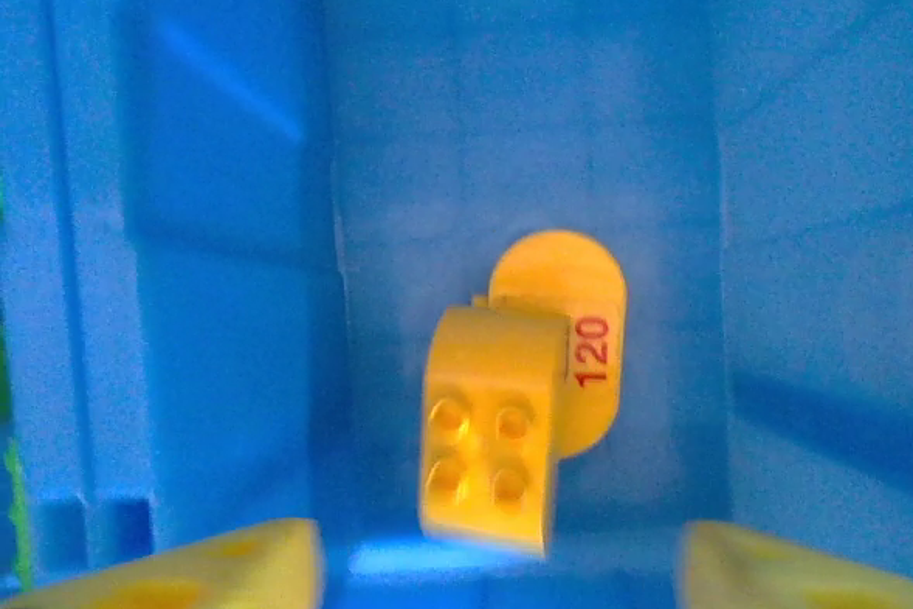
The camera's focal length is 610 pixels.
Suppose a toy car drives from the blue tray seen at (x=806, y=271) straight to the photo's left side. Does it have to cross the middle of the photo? Yes.
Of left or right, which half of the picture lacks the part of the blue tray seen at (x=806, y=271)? Left.
